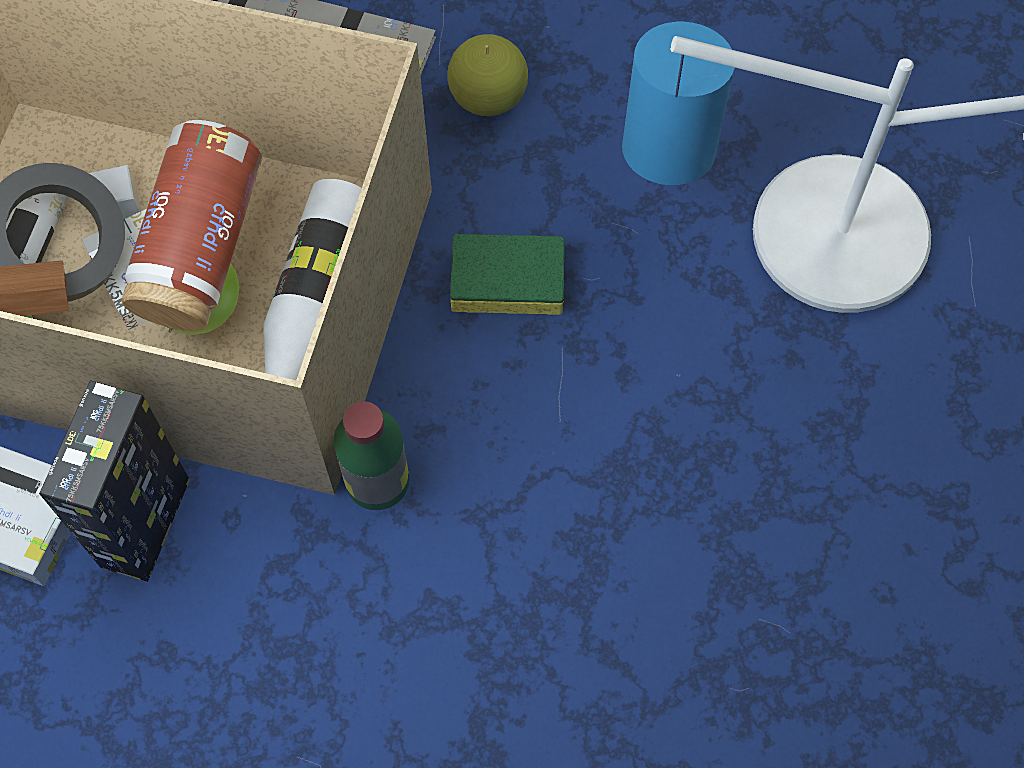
**Question:** depth from camera for the spot at pixel (244, 242)
**Answer:** Around 1.37 m

**Question:** Range to the box at (116, 481)?
**Answer:** Around 1.12 m

**Question:** Has the jar at (191, 225) got more than 0.7 m of space between it and the camera?
**Answer:** Yes

**Question:** Estimate the camera's range to the bottle at (371, 456).
**Answer:** Around 1.18 m

**Question:** how far away is the sponge at (507, 274) from the camera in this shot
**Answer:** Around 1.33 m

**Question:** What's the length of the vector from the bottle at (371, 456) to the box at (116, 481)?
**Answer:** Around 0.19 m

**Question:** Can you tell if the spot at pixel (160, 160) is more than 1 m away from the camera?
**Answer:** Yes

**Question:** The spot at pixel (144, 369) to the jar at (191, 225), how far?
**Answer:** Around 0.13 m

